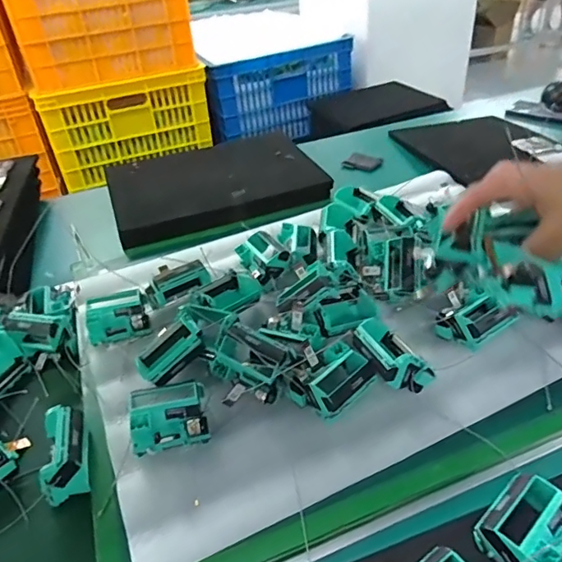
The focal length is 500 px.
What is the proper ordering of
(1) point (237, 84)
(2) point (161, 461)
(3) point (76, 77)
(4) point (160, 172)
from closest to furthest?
(2) point (161, 461) → (4) point (160, 172) → (3) point (76, 77) → (1) point (237, 84)

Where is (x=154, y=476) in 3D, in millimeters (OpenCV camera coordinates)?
(-112, 174, 444)

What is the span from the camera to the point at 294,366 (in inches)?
19.28

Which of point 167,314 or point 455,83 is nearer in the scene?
point 167,314

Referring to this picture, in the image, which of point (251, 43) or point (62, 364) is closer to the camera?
point (62, 364)

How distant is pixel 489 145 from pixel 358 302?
0.724 m

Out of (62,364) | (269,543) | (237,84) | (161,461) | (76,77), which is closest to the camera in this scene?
(269,543)

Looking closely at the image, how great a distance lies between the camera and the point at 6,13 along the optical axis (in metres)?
1.271

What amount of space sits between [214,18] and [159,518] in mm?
2130

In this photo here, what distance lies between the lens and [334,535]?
40.8 cm

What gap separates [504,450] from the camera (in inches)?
17.61

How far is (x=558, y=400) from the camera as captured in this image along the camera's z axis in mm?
488

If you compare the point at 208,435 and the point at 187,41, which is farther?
the point at 187,41

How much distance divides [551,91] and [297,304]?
1.046 metres

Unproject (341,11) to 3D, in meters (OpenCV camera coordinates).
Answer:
(0.244, -1.089, 2.016)

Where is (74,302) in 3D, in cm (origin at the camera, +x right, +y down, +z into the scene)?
(-27.3, 2.9, 66.0)

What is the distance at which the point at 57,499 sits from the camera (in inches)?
17.67

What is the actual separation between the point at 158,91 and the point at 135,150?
0.613 ft

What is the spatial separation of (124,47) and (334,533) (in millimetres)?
1369

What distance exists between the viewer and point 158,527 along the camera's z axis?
1.347 ft

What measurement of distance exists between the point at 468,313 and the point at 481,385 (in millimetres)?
73

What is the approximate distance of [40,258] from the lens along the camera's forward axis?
801 millimetres

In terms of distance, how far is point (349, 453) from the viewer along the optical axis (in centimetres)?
44.7
